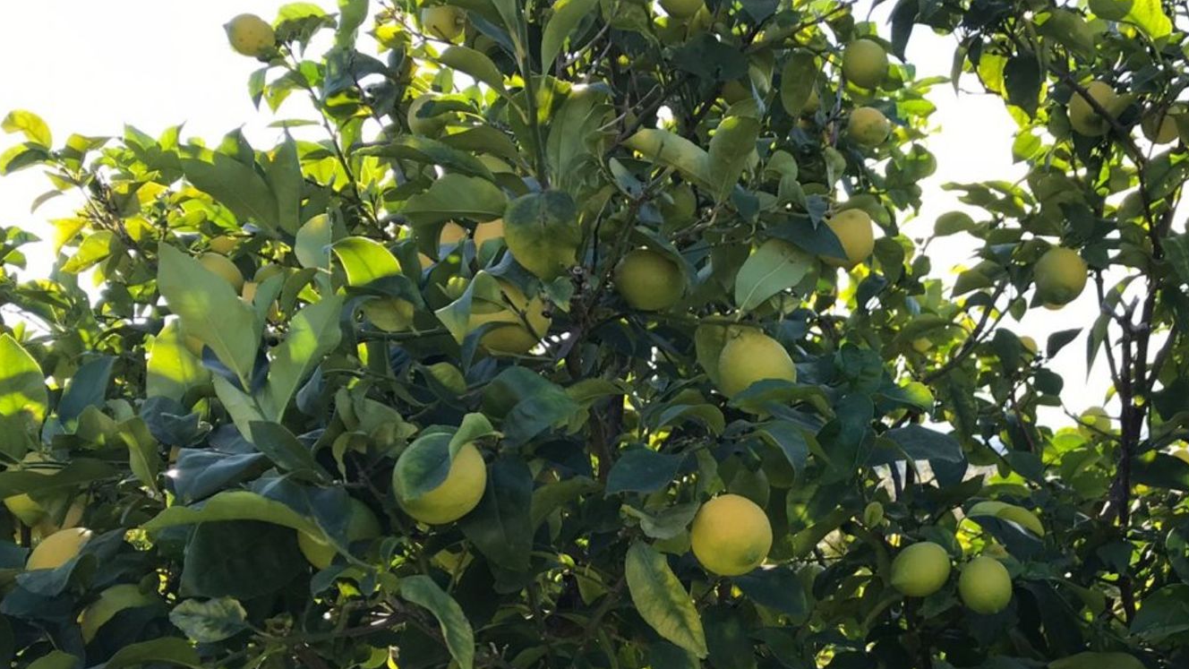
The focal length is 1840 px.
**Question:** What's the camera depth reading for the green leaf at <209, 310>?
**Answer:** 1.08 metres

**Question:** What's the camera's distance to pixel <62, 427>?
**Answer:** 1.26 metres

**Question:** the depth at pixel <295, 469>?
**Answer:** 1.05 metres

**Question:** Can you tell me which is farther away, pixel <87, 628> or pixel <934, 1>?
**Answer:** pixel <934, 1>

